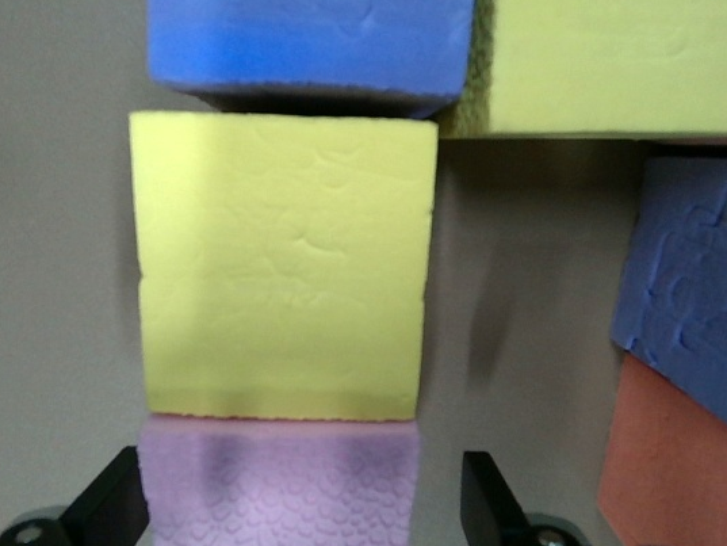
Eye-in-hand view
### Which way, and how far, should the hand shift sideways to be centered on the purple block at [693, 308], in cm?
About 10.0 cm to the right.

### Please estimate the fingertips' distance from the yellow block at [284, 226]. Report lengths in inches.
Something like 3.8 in.

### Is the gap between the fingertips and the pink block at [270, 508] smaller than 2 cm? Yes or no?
no

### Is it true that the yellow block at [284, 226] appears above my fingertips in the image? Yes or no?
Yes.

